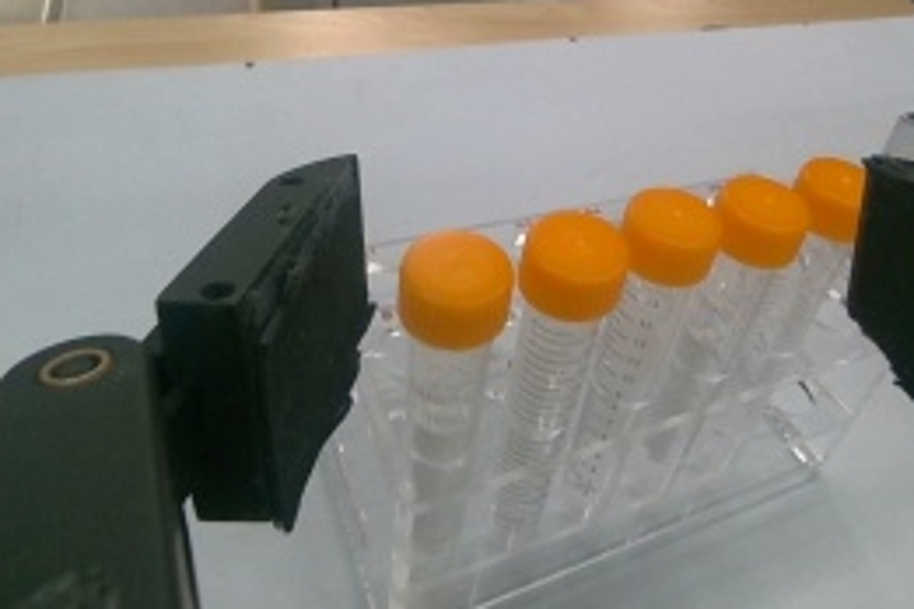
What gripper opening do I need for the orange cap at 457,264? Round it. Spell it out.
two centimetres
